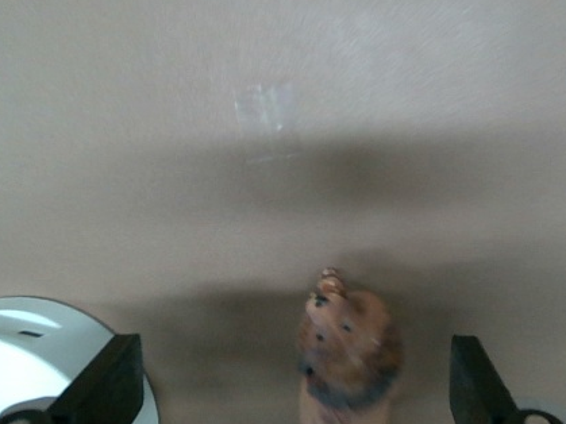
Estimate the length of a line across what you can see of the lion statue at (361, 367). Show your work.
True size ≈ 3.3 cm
Edge pixels: (300, 367), (401, 367)
Size in the image = 401 − 300 = 101 px
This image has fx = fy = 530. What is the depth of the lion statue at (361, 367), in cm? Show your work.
Depth = focal length × true size / size in the image = 530 × 3.3 / 101 = 17.3 cm
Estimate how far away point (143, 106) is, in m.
0.211
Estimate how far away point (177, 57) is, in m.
0.209
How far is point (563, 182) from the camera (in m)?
0.205
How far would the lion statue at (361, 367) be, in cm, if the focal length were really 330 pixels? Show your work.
Depth = focal length × true size / size in the image = 330 × 3.3 / 101 = 10.8 cm
